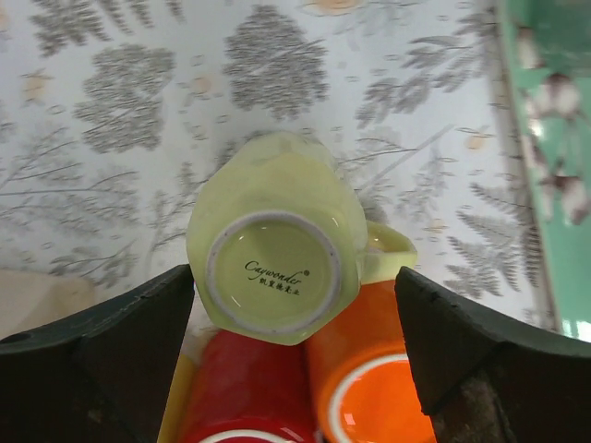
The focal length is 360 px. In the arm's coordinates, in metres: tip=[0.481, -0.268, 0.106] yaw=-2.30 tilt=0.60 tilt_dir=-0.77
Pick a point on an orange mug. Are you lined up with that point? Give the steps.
Orange mug: at (370, 389)
Where the gripper would land if it went straight down: (292, 271)
Offset right in the image ≈ 0.039 m
Offset up in the image ≈ -0.066 m
Image right, in the arm's axes = (cos(yaw), sin(yaw)) = (cos(-2.30), sin(-2.30)) = (-0.666, -0.746)
Image up, in the arm's axes = (-sin(yaw), cos(yaw)) = (0.746, -0.666)
Move = offset right × image right + offset up × image up = 0.039 × (-0.666, -0.746) + (-0.066) × (0.746, -0.666) = (-0.075, 0.015) m
Target = tip + move = (0.481, -0.268) + (-0.075, 0.015) = (0.406, -0.253) m
Length of the move = √((-0.075)² + 0.015²) = 0.076 m
Lined up (within 0.02 m)? 0.076 ≥ 0.02, so no
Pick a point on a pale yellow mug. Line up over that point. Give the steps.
Pale yellow mug: at (272, 244)
Where the gripper would land if it went straight down: (292, 271)
Offset right in the image ≈ -0.007 m
Offset up in the image ≈ 0.022 m
Image right, in the arm's axes = (cos(yaw), sin(yaw)) = (cos(-2.30), sin(-2.30)) = (-0.666, -0.746)
Image up, in the arm's axes = (-sin(yaw), cos(yaw)) = (0.746, -0.666)
Move = offset right × image right + offset up × image up = -0.007 × (-0.666, -0.746) + 0.022 × (0.746, -0.666) = (0.021, -0.009) m
Target = tip + move = (0.481, -0.268) + (0.021, -0.009) = (0.502, -0.277) m
Length of the move = √(0.021² + (-0.009)²) = 0.023 m
Lined up before moving (within 0.02 m)? 0.023 ≥ 0.02, so no
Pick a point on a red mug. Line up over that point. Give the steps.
Red mug: at (241, 389)
Where the gripper would land if it went straight down: (292, 271)
Offset right in the image ≈ -0.027 m
Offset up in the image ≈ -0.082 m
Image right, in the arm's axes = (cos(yaw), sin(yaw)) = (cos(-2.30), sin(-2.30)) = (-0.666, -0.746)
Image up, in the arm's axes = (-sin(yaw), cos(yaw)) = (0.746, -0.666)
Move = offset right × image right + offset up × image up = -0.027 × (-0.666, -0.746) + (-0.082) × (0.746, -0.666) = (-0.043, 0.075) m
Target = tip + move = (0.481, -0.268) + (-0.043, 0.075) = (0.438, -0.193) m
Length of the move = √((-0.043)² + 0.075²) = 0.086 m
Lined up before moving (within 0.02 m)? 0.086 ≥ 0.02, so no
